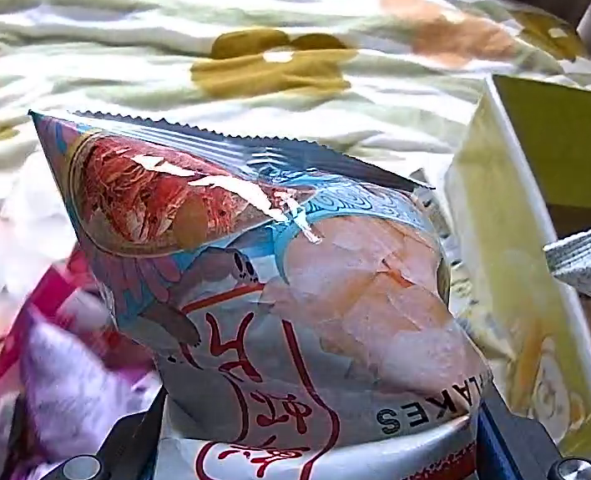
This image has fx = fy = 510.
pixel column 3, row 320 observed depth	31 centimeters
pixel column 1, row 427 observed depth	20 centimeters
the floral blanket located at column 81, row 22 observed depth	82 centimeters
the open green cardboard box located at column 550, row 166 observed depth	42 centimeters
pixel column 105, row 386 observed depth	22 centimeters
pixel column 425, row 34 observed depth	93 centimeters
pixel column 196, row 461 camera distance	8 centimeters
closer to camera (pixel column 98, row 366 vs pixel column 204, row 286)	Pixel column 204, row 286
